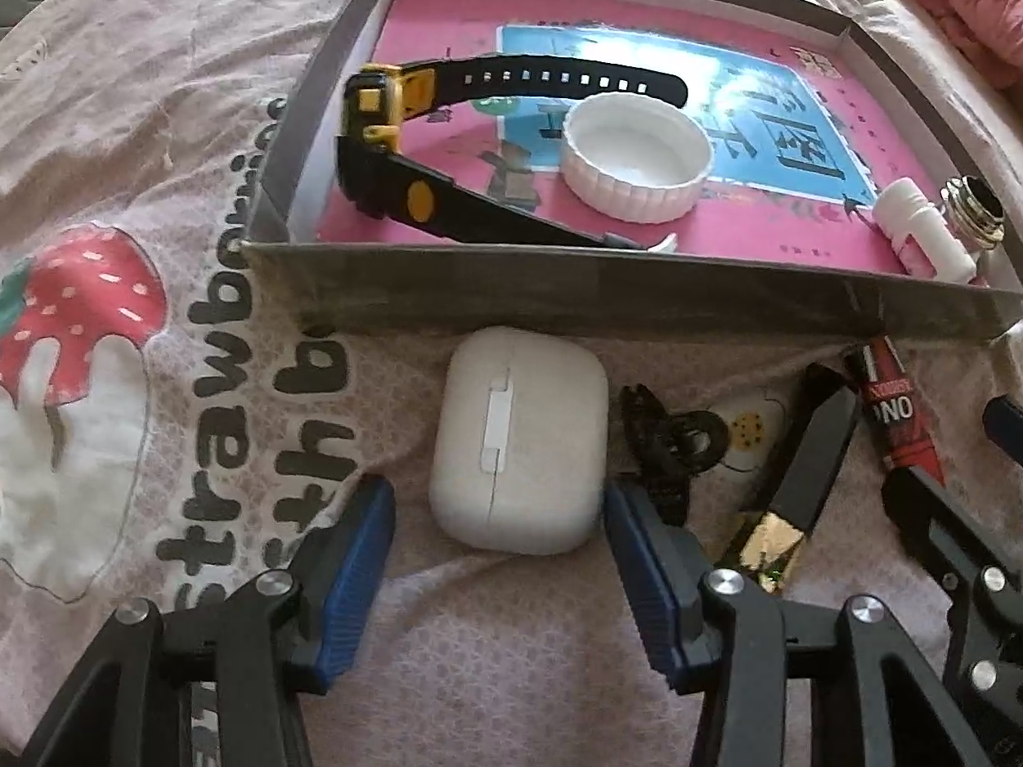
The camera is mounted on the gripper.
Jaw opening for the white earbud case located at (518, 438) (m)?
0.041 metres
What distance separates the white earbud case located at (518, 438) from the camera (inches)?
4.6 inches
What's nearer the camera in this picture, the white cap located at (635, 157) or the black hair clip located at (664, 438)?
the black hair clip
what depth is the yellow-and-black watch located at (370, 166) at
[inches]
4.9 inches
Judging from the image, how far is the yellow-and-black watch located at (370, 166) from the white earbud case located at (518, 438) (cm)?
8.0 centimetres
